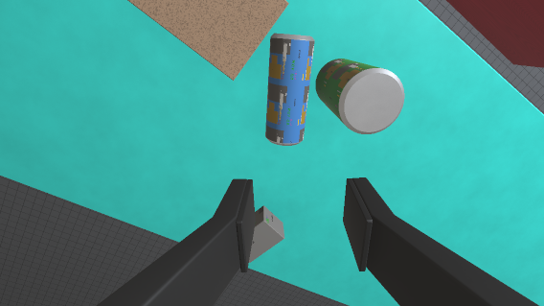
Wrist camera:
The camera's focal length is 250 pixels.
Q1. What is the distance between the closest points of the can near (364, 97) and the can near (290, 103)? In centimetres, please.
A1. 1.3 centimeters

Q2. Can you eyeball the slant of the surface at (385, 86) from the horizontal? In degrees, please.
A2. 0°

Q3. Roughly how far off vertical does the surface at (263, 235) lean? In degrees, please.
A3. 90°

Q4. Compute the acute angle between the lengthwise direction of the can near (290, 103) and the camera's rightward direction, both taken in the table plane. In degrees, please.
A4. 87°

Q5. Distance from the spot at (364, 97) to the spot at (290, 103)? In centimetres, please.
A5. 9.5 centimeters

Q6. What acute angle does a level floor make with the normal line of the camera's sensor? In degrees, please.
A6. 65°

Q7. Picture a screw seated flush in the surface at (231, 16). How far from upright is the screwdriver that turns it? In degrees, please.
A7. 0°

